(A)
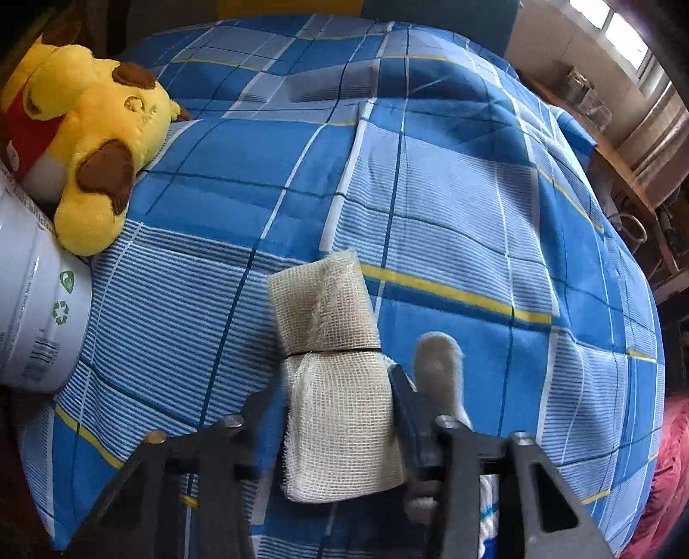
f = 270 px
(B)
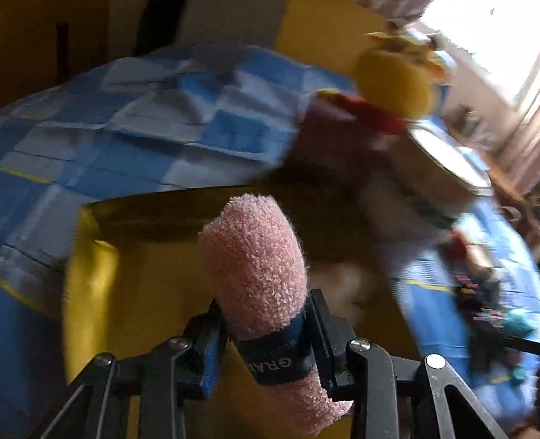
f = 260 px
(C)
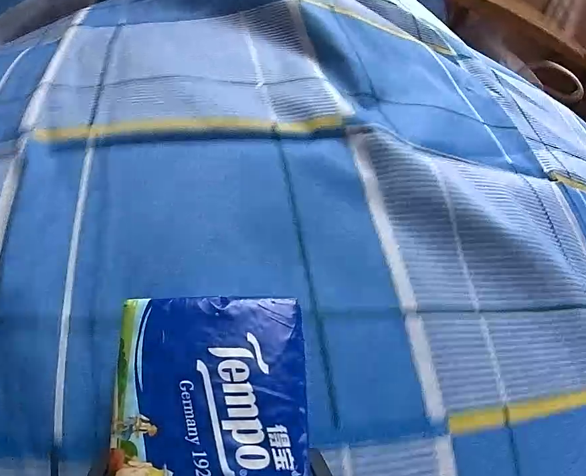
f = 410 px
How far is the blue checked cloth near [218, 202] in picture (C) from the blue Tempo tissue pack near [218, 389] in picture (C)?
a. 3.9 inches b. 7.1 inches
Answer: a. 3.9 inches
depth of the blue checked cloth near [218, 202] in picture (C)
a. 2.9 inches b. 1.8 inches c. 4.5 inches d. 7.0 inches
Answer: d. 7.0 inches
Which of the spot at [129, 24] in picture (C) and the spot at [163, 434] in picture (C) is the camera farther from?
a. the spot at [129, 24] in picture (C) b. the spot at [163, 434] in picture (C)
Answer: a. the spot at [129, 24] in picture (C)
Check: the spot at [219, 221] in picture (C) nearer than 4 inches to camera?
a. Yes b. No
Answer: b. No
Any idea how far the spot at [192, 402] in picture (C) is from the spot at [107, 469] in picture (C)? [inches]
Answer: 1.1 inches
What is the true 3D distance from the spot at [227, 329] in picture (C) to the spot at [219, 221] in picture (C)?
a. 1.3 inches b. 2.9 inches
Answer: b. 2.9 inches
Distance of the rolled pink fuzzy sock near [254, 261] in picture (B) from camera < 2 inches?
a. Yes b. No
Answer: b. No
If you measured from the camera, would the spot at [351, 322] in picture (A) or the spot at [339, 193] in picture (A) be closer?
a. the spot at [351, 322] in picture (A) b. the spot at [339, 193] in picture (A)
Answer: a. the spot at [351, 322] in picture (A)
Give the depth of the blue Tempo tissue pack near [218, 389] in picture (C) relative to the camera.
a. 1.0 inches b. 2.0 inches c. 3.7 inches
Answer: c. 3.7 inches
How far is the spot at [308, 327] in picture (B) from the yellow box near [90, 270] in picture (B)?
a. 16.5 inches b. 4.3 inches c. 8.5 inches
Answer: c. 8.5 inches
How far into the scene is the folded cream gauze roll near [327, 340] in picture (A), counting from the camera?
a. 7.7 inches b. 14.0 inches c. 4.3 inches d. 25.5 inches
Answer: c. 4.3 inches
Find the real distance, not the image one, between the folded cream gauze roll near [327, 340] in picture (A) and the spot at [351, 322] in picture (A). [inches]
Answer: 0.5 inches
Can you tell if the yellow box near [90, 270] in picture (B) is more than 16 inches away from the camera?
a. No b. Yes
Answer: a. No
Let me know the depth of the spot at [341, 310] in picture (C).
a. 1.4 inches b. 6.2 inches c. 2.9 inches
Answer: b. 6.2 inches
